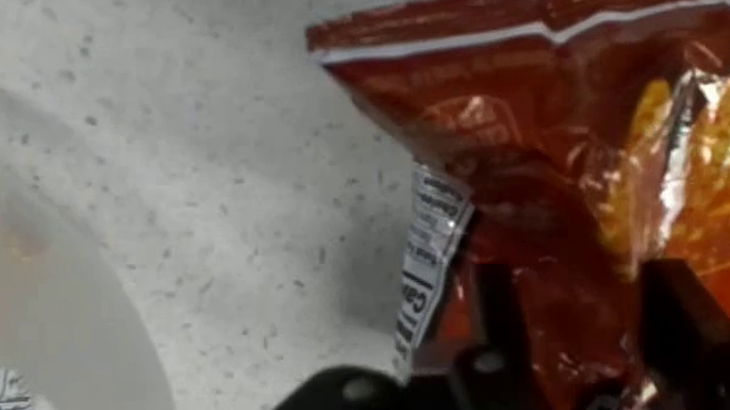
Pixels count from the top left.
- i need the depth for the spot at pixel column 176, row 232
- Approx. 0.233 meters
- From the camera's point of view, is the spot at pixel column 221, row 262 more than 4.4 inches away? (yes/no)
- Yes
